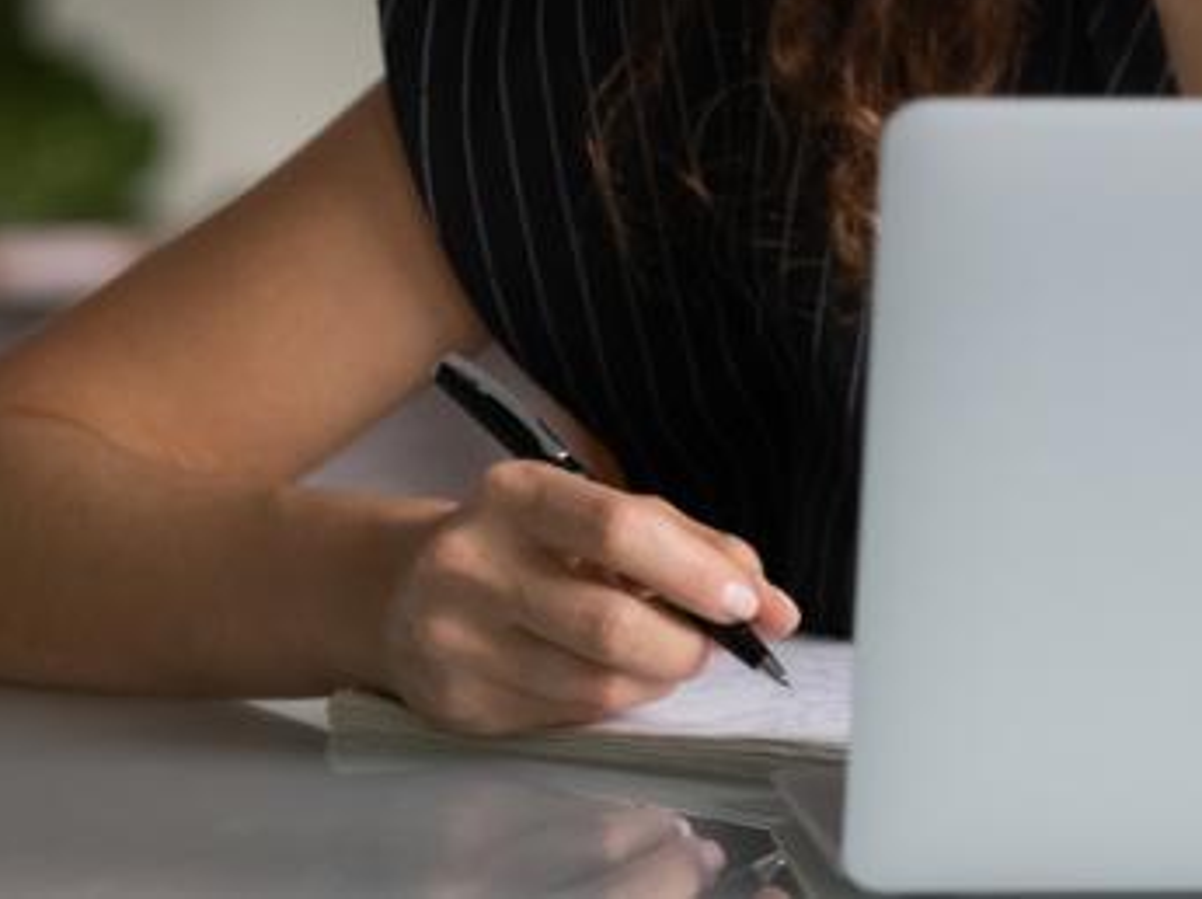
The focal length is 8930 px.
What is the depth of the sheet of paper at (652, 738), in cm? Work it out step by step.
Edges: (330, 741), (853, 678)
Real span ≈ 12.0 cm
Span in pixels = √((853 - 330)² + (741 - 678)²) = 527 px
Distance = focal length × real span / span in pixels = 8930 × 12.0 / 527 = 203.3 cm
